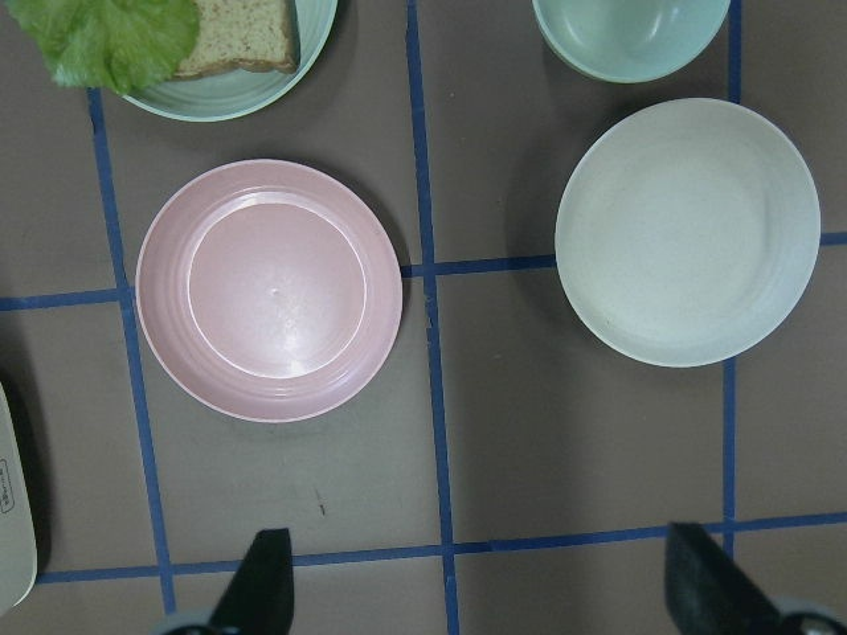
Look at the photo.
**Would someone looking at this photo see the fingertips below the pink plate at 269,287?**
yes

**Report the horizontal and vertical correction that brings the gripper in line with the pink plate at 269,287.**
left 0.141 m; up 0.045 m

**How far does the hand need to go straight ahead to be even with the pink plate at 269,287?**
roughly 0.337 m

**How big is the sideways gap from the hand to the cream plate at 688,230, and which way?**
right 0.191 m

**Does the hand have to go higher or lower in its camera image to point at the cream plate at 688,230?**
up

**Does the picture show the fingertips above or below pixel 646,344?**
below

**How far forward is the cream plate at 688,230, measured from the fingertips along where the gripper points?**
roughly 0.336 m

